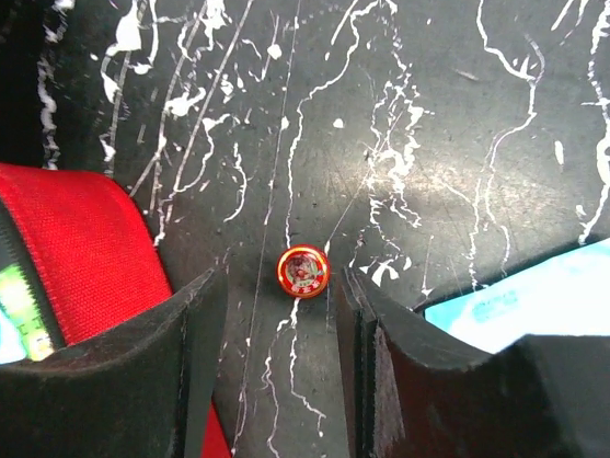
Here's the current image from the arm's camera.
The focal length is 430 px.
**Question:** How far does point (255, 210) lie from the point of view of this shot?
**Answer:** Approx. 8.6 in

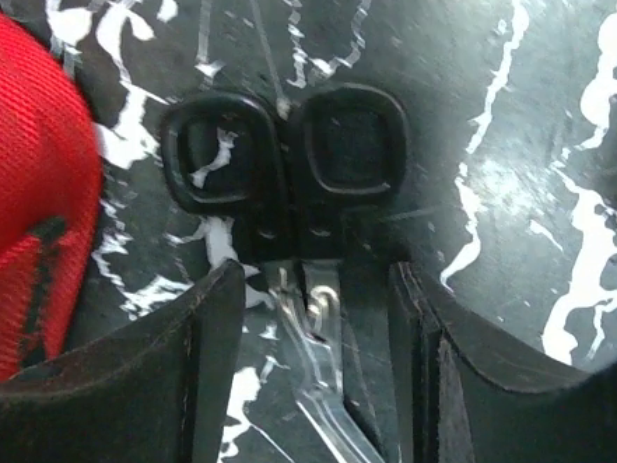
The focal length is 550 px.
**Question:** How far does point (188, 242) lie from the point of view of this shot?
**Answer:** Approx. 6.1 in

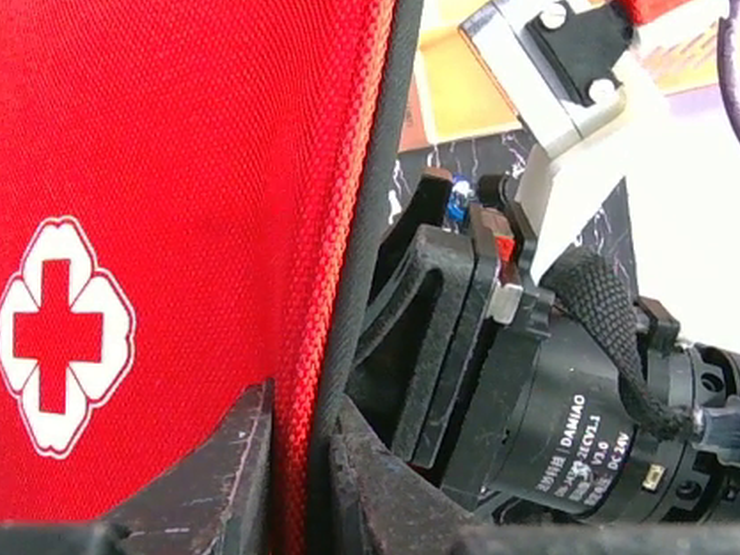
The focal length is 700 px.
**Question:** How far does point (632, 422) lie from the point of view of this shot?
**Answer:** Approx. 7.2 in

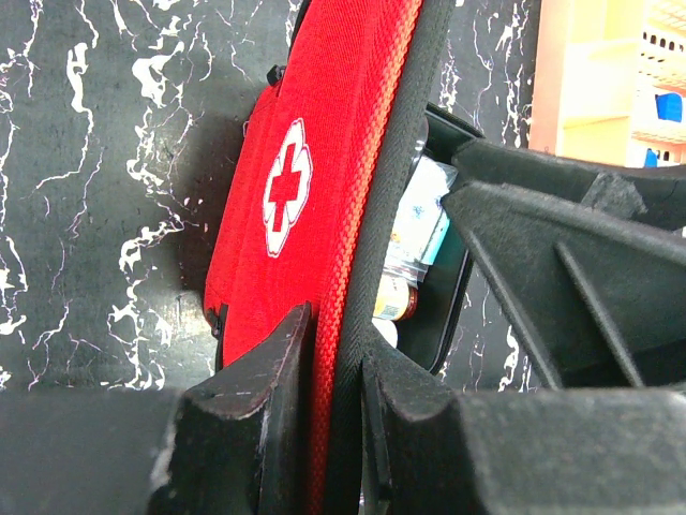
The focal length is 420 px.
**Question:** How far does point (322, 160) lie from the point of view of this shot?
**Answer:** Approx. 5.7 in

